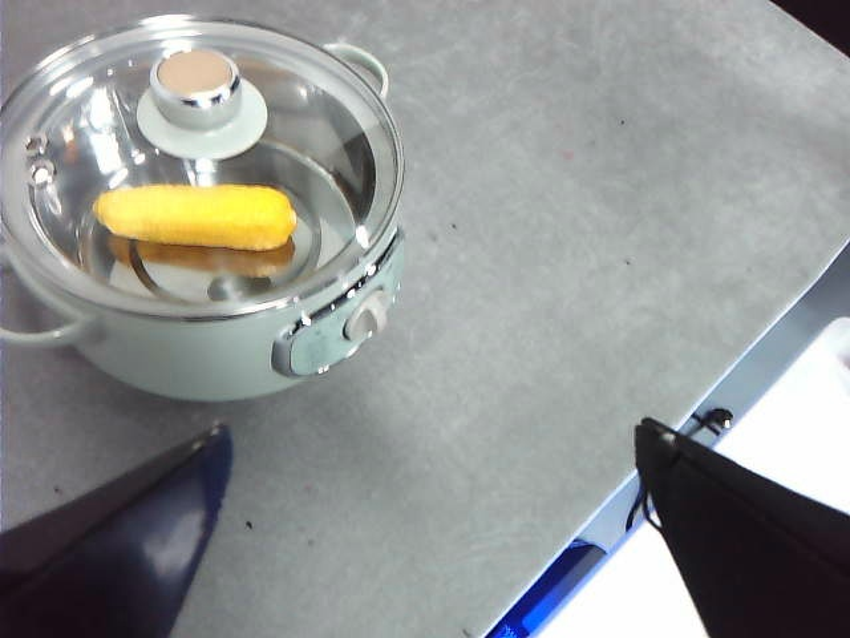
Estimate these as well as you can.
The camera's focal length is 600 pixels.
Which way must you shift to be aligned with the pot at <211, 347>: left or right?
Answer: left
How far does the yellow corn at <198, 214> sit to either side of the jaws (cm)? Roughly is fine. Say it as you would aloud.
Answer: left by fifteen centimetres
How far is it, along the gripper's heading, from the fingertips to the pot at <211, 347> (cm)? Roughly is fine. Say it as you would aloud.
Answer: twenty centimetres
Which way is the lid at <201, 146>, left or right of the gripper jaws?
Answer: left
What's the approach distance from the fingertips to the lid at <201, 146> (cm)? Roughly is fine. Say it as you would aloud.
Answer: twenty-three centimetres
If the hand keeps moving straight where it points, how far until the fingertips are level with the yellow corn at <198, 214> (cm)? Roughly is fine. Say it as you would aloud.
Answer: twenty-eight centimetres
